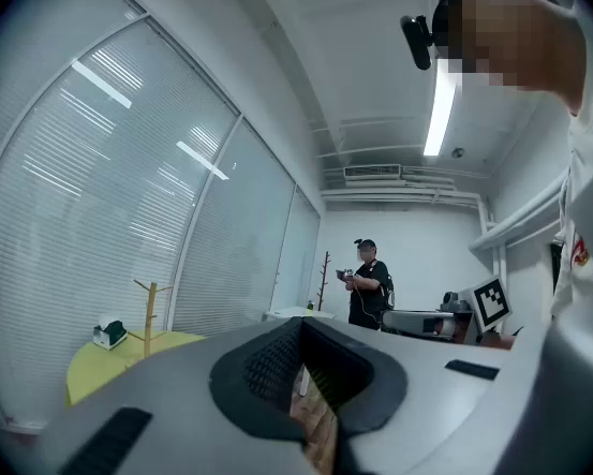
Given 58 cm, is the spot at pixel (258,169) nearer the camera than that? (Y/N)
N
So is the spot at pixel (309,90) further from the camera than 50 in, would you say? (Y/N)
Y
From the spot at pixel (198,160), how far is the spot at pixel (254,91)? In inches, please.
About 37.8 in, straight-line.
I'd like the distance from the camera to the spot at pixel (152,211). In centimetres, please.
I'd say 70.2 cm.
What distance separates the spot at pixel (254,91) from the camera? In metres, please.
About 1.213 m.
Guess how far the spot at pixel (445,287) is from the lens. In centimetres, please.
Estimated at 192.9 cm.
